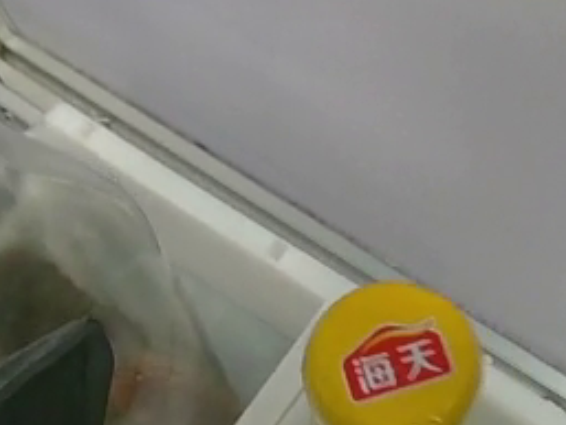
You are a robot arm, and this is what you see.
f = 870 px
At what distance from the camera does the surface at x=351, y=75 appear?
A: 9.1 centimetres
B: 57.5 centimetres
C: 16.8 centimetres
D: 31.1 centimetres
D
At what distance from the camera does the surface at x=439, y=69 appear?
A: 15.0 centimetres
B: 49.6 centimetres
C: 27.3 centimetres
C
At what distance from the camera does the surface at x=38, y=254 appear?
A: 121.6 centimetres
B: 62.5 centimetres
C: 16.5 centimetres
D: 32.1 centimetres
C
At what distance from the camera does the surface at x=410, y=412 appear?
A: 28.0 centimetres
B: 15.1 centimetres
B
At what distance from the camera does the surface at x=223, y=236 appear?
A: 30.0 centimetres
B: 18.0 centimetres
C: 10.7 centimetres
A
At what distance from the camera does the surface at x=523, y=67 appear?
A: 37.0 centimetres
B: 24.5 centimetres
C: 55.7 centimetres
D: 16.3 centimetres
B
